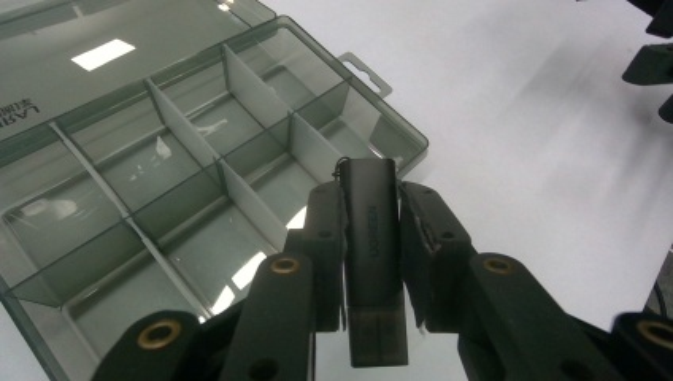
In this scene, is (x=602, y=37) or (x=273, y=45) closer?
(x=273, y=45)

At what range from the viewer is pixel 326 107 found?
21.5cm

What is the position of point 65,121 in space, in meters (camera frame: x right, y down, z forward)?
(-0.131, -0.034, 0.165)

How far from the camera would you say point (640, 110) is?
0.314 meters

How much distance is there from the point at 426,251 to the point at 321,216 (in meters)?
0.026

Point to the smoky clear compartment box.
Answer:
[197,191]

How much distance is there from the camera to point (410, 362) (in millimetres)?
184

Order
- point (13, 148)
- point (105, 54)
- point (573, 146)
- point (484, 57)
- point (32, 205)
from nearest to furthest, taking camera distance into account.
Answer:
1. point (13, 148)
2. point (32, 205)
3. point (105, 54)
4. point (573, 146)
5. point (484, 57)

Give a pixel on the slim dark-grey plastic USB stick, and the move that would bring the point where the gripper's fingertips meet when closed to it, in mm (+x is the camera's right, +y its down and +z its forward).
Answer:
(373, 262), offset (0, 12, -22)

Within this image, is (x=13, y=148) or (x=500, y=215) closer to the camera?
(x=13, y=148)

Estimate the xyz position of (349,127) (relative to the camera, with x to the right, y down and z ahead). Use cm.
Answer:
(0.9, -4.4, 24.3)

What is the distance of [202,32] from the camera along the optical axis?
257 mm

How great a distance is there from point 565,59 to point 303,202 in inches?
11.71

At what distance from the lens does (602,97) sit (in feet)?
1.024

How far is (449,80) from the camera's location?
28.6 centimetres

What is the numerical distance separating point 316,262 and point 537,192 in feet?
0.761

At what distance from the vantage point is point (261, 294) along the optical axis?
0.063 meters

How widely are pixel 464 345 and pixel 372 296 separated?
0.077ft

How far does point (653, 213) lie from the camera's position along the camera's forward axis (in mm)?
263
